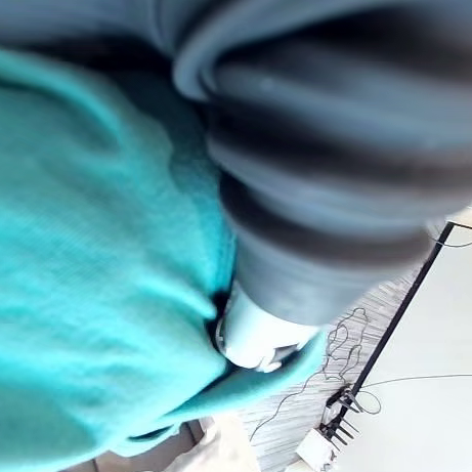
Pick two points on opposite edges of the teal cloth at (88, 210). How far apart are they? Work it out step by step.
Actual size ≈ 8.3 cm
Opposite edges: (88, 70), (88, 458)
Apparent size = 458 - 70 = 388 px
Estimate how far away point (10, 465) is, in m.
0.062
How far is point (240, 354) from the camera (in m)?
0.080
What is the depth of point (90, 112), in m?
0.062
